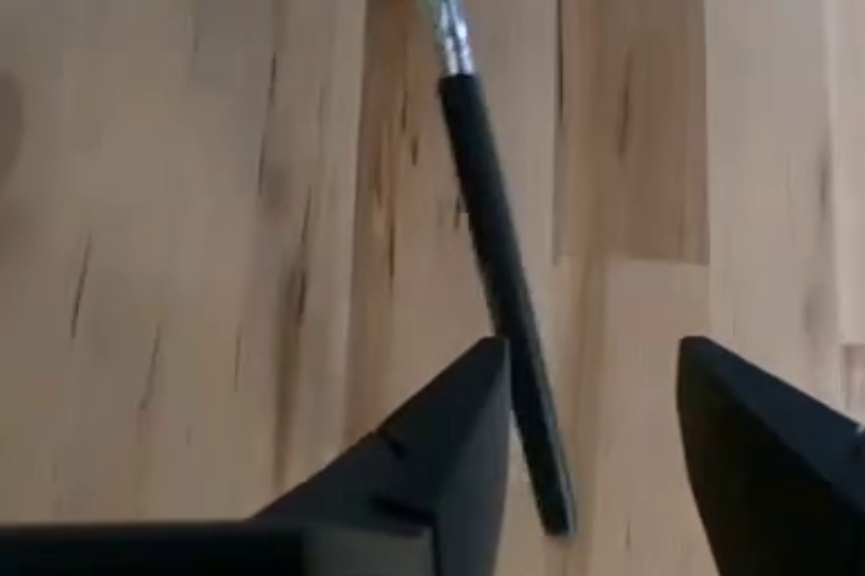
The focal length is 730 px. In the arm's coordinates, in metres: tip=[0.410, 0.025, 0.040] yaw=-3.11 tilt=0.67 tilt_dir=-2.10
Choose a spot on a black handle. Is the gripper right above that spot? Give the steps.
Black handle: at (489, 263)
Where the gripper would land: (497, 369)
Gap right in the picture ≈ -0.011 m
Gap up in the picture ≈ 0.017 m
Picture right, in the arm's axes = (cos(yaw), sin(yaw)) = (cos(-3.11), sin(-3.11)) = (-1.000, -0.032)
Picture up, in the arm's axes = (-sin(yaw), cos(yaw)) = (0.032, -1.000)
Move = gap right × picture right + gap up × picture up = -0.011 × (-1.000, -0.032) + 0.017 × (0.032, -1.000) = (0.012, -0.017) m
Goal = tip + move = (0.410, 0.025) + (0.012, -0.017) = (0.422, 0.008) m
Distance to move = √(0.012² + (-0.017)²) = 0.021 m
Lined up (within 0.02 m)? 0.021 ≥ 0.02, so no
